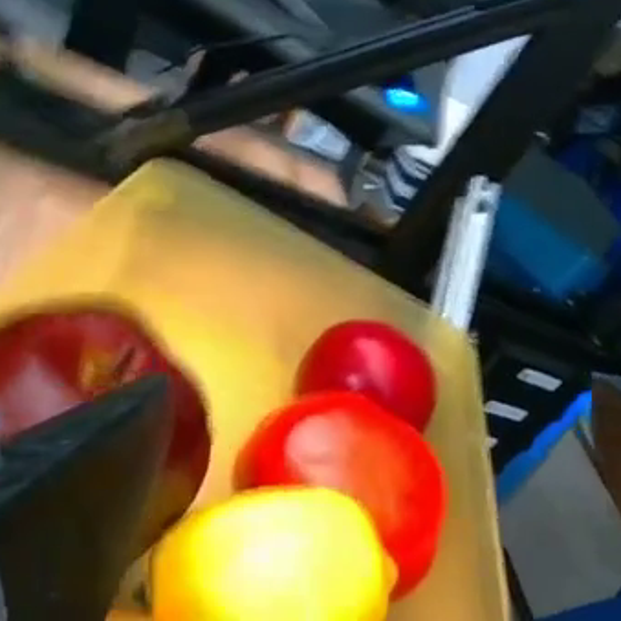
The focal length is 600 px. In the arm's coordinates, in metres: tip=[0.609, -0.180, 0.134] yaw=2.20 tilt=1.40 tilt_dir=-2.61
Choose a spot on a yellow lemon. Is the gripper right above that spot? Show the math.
Yellow lemon: pixel (273, 557)
Spot straight below the gripper: (235, 587)
Error right in the picture ≈ 0.008 m
Error up in the picture ≈ 0.009 m
Picture right, in the arm's axes = (cos(yaw), sin(yaw)) = (cos(2.20), sin(2.20)) = (-0.589, 0.808)
Picture up, in the arm's axes = (-sin(yaw), cos(yaw)) = (-0.808, -0.589)
Move = error right × picture right + error up × picture up = 0.008 × (-0.589, 0.808) + 0.009 × (-0.808, -0.589) = (-0.012, 0.001) m
Goal = tip + move = (0.609, -0.180) + (-0.012, 0.001) = (0.597, -0.179) m
Length of the move = √((-0.012)² + 0.001²) = 0.012 m
Lined up (within 0.02 m)? 0.012 < 0.02, so yes
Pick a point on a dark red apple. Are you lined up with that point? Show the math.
Dark red apple: pixel (55, 381)
Spot straight below the gripper: (235, 587)
Error right in the picture ≈ -0.058 m
Error up in the picture ≈ 0.027 m
Picture right, in the arm's axes = (cos(yaw), sin(yaw)) = (cos(2.20), sin(2.20)) = (-0.589, 0.808)
Picture up, in the arm's axes = (-sin(yaw), cos(yaw)) = (-0.808, -0.589)
Move = error right × picture right + error up × picture up = -0.058 × (-0.589, 0.808) + 0.027 × (-0.808, -0.589) = (0.012, -0.063) m
Goal = tip + move = (0.609, -0.180) + (0.012, -0.063) = (0.621, -0.243) m
Length of the move = √(0.012² + (-0.063)²) = 0.064 m
Lined up (within 0.02 m)? 0.064 ≥ 0.02, so no
